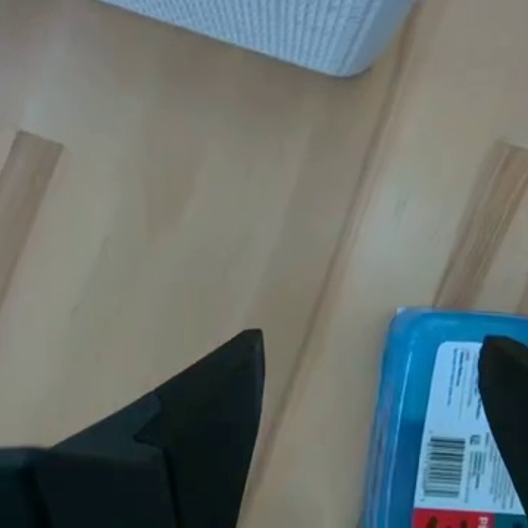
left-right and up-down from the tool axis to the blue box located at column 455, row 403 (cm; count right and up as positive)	4.2, -6.6
